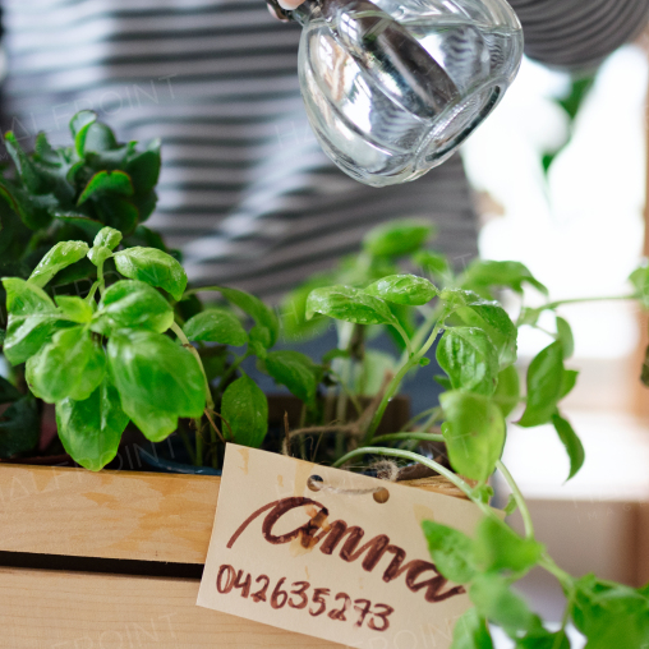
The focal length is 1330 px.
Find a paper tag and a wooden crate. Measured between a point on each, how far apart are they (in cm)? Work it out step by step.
Paper tag: at (332, 555), depth ≈ 51.0 cm
Wooden crate: at (35, 633), depth ≈ 52.9 cm
Gap across the image ≈ 12.3 cm
Depth gap = 52.9 - 51.0 = 1.9 cm
Distance = sqrt(gap across the image^2 + depth gap^2) = sqrt(12.3^2 + 1.9^2) = 12.4 cm
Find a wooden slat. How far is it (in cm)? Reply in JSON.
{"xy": [28, 618], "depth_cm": 52.9}
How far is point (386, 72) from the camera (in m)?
0.493
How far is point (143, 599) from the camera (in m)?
0.520
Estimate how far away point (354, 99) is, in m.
0.501
